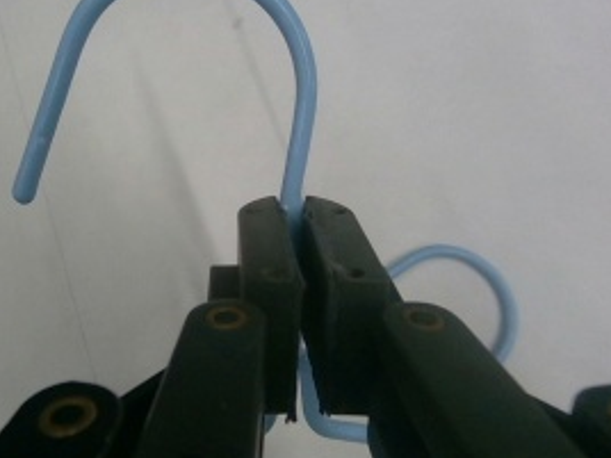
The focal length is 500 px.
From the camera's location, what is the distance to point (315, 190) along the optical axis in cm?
18.8

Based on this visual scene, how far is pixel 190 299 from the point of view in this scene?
0.571ft

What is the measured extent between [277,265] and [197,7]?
153mm

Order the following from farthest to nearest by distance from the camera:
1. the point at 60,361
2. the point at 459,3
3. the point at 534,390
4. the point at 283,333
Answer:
the point at 459,3, the point at 534,390, the point at 60,361, the point at 283,333

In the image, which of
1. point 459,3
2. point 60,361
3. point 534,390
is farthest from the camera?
point 459,3

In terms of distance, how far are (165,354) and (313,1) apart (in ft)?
0.492

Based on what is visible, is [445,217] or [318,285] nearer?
[318,285]

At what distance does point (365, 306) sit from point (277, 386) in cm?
1.8

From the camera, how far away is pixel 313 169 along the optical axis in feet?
0.621

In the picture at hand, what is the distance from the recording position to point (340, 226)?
9.7 centimetres

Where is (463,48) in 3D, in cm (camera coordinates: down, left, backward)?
(-7.3, -6.3, -20.6)

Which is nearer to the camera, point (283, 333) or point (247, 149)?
point (283, 333)

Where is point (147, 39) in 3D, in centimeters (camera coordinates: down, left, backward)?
(-7.5, 6.3, -18.9)

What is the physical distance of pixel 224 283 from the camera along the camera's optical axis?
0.087 metres

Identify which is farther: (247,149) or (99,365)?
(247,149)

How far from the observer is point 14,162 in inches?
6.82

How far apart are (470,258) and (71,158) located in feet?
0.500

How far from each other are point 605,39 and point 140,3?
19.0 centimetres

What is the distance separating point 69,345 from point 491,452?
0.154 metres

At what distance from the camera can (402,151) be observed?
195 mm

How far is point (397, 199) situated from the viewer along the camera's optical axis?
0.191m

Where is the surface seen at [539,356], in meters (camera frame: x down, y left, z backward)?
(0.045, -0.082, -0.188)

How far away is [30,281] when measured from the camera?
16.7 cm
